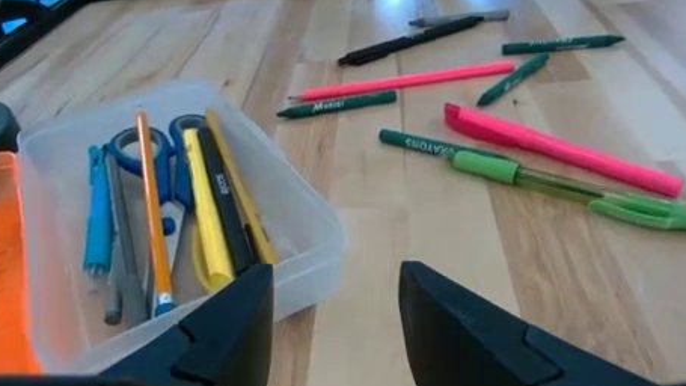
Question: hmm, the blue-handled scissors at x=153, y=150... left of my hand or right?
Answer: left

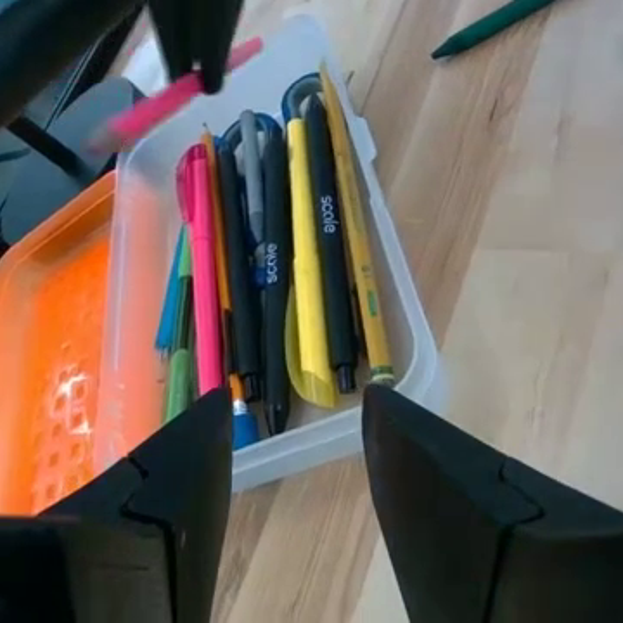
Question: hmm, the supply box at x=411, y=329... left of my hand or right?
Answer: right

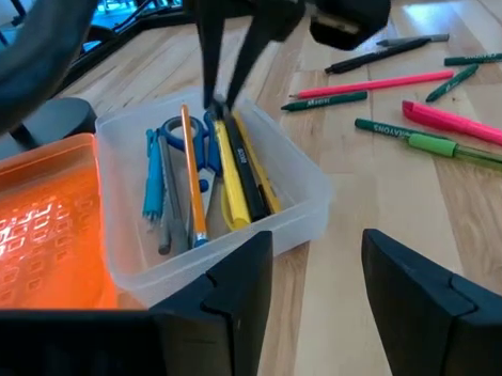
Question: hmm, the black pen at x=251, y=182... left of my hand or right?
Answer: left

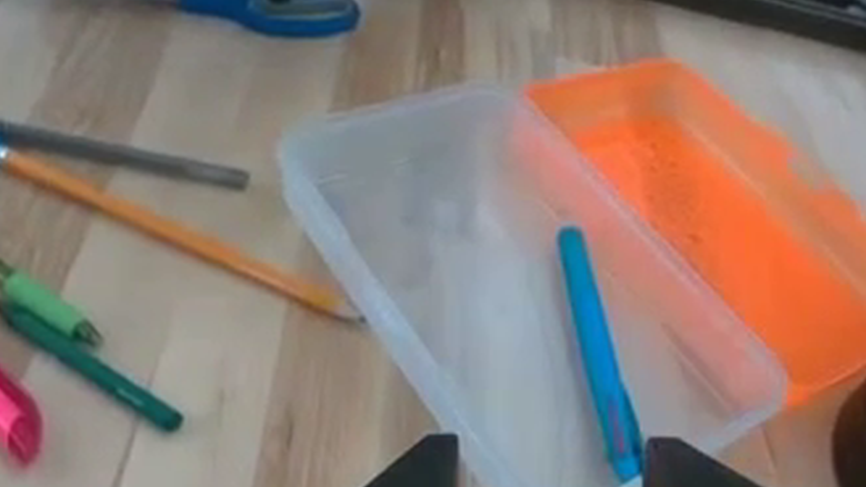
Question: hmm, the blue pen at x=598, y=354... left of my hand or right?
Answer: right

